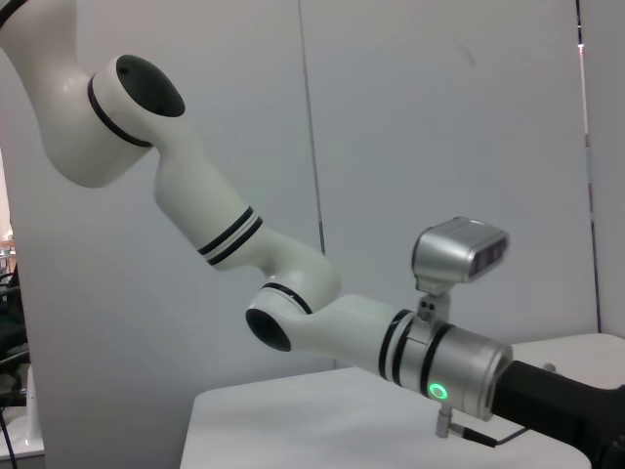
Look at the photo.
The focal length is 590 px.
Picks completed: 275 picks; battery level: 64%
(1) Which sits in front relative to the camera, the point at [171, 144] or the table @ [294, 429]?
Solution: The point at [171, 144]
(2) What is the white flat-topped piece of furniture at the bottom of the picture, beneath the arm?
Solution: A table
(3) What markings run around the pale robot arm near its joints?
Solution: Dark bands circle the arm near its joints.
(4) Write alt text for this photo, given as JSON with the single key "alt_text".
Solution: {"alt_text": "A white robot arm with dark bands and a silver camera-like device mounted near its end, reaching over a white table in front of grey panels."}
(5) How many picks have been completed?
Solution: 275 picks
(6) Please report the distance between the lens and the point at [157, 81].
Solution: 49.9 centimetres
